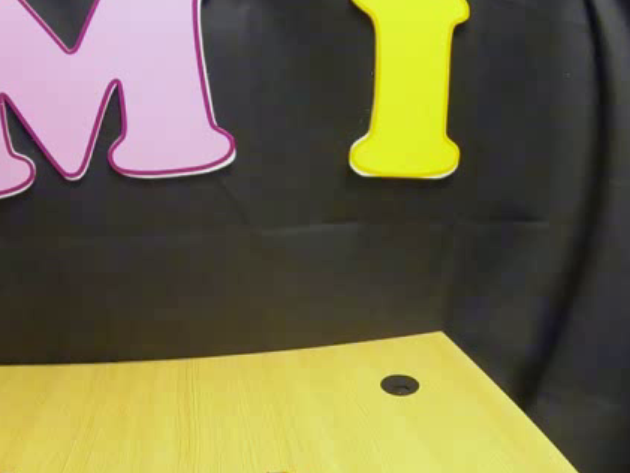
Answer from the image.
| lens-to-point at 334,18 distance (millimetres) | 554 |
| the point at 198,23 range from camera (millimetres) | 507 |
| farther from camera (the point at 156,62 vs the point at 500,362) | point at 500,362 |
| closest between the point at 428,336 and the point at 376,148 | point at 376,148 |
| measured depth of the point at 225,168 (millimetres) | 585 |
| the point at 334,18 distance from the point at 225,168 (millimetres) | 260 |
